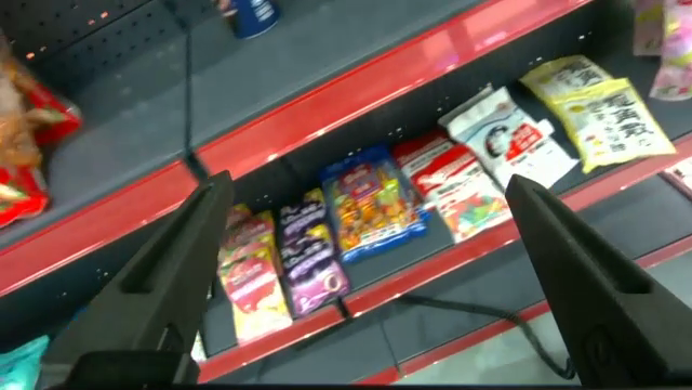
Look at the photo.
Question: what depth is the point at x=267, y=90 at
Use millimeters. Leave out the unit.
Answer: 330

Question: distance camera the point at x=475, y=112
Use millimeters. Leave out the unit.
Answer: 688

Question: Which sits closer to the camera, the point at x=237, y=67 or the point at x=235, y=315, in this frame?
Answer: point at x=237, y=67

Question: What's the depth of the point at x=278, y=236 in this frame (millimeters)? Leave out the unit.
Answer: 759

Question: What's the depth to the point at x=193, y=25 (millimeters)? Leave out the unit.
Answer: 519

